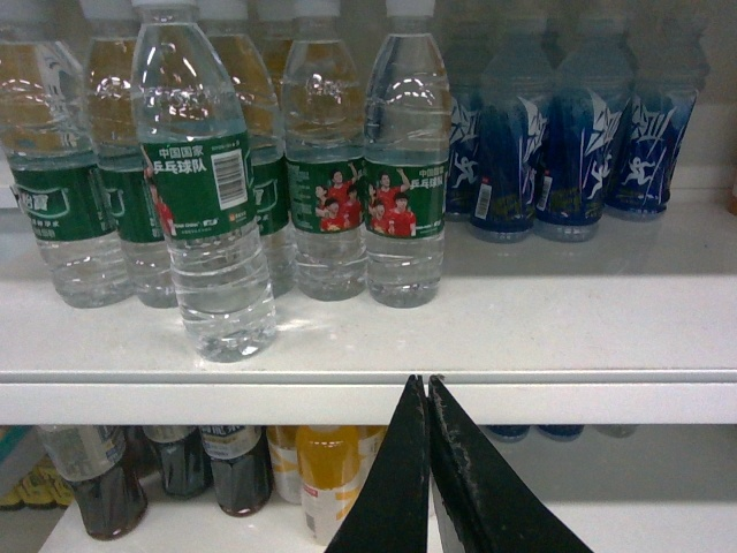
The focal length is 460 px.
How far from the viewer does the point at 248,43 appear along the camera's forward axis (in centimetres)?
31.0

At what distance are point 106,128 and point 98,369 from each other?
6.44 inches

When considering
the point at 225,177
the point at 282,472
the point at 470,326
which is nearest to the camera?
the point at 225,177

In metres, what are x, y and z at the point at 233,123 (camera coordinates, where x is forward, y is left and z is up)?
(0.258, 0.082, 0.094)

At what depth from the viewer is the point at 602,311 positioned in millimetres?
373

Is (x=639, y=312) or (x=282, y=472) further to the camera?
(x=282, y=472)

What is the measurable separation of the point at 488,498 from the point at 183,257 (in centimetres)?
25.1

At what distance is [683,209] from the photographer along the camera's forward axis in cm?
57.1

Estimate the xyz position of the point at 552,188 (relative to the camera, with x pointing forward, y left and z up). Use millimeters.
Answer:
(478, -180, 107)

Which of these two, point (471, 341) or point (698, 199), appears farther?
point (698, 199)

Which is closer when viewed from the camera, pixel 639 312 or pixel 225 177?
pixel 225 177

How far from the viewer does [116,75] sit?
302 mm

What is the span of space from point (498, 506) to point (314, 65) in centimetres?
31.2

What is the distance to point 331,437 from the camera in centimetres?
44.3

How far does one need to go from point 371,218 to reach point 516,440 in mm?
432

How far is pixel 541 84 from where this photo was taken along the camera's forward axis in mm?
426

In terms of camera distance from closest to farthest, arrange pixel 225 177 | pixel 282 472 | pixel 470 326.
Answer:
pixel 225 177 → pixel 470 326 → pixel 282 472

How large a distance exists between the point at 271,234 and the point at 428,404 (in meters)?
0.29

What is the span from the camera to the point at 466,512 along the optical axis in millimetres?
66

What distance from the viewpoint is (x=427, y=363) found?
31.6 centimetres

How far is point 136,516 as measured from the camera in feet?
1.70

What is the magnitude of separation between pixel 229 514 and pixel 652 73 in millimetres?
667

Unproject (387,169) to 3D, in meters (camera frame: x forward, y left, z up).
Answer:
(0.323, -0.006, 0.085)
